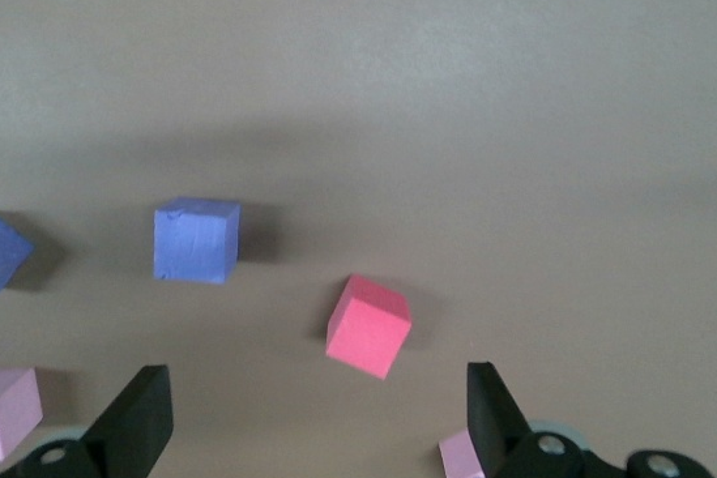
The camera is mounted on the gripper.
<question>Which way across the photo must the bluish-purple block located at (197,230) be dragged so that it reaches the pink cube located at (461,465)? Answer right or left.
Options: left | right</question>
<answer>right</answer>
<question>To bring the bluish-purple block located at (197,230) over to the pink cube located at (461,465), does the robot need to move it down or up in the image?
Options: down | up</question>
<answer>down</answer>
